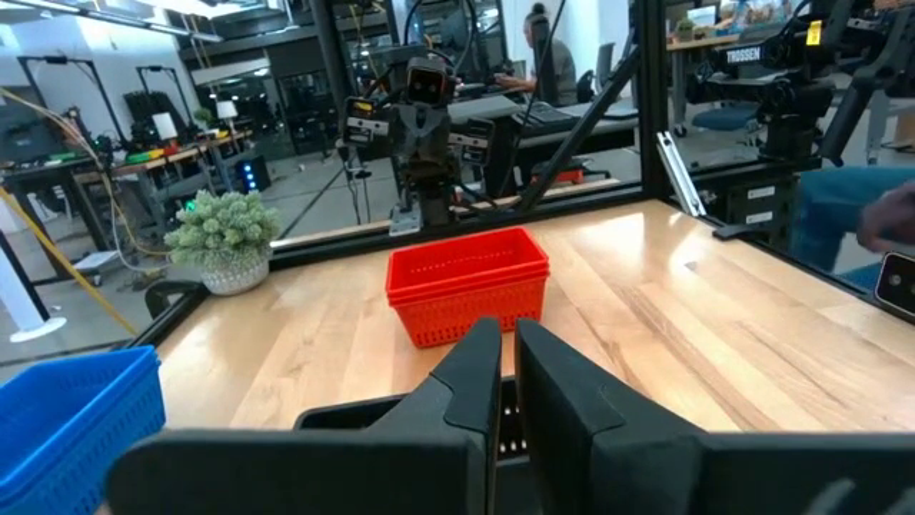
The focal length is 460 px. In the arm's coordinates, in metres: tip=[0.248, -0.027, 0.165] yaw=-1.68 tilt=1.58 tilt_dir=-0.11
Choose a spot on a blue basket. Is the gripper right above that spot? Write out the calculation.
Blue basket: at (75, 435)
Spot straight below the gripper: below the image
Error right in the image ≈ -0.284 m
Error up in the image ≈ 0.146 m
Image right, in the arm's axes = (cos(yaw), sin(yaw)) = (cos(-1.68), sin(-1.68)) = (-0.109, -0.994)
Image up, in the arm's axes = (-sin(yaw), cos(yaw)) = (0.994, -0.109)
Move = error right * image right + error up * image up = -0.284 * (-0.109, -0.994) + 0.146 * (0.994, -0.109) = (0.176, 0.266) m
Target = tip + move = (0.248, -0.027) + (0.176, 0.266) = (0.424, 0.239) m
Distance to move = sqrt(0.176^2 + 0.266^2) = 0.319 m
Lined up (within 0.02 m)? 0.319 >= 0.02, so no
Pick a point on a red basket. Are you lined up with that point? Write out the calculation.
Red basket: at (468, 278)
Spot straight below the gripper: below the image
Error right in the image ≈ -0.022 m
Error up in the image ≈ 0.299 m
Image right, in the arm's axes = (cos(yaw), sin(yaw)) = (cos(-1.68), sin(-1.68)) = (-0.109, -0.994)
Image up, in the arm's axes = (-sin(yaw), cos(yaw)) = (0.994, -0.109)
Move = error right * image right + error up * image up = -0.022 * (-0.109, -0.994) + 0.299 * (0.994, -0.109) = (0.300, -0.011) m
Target = tip + move = (0.248, -0.027) + (0.300, -0.011) = (0.548, -0.038) m
Distance to move = sqrt(0.300^2 + (-0.011)^2) = 0.300 m
Lined up (within 0.02 m)? 0.300 >= 0.02, so no
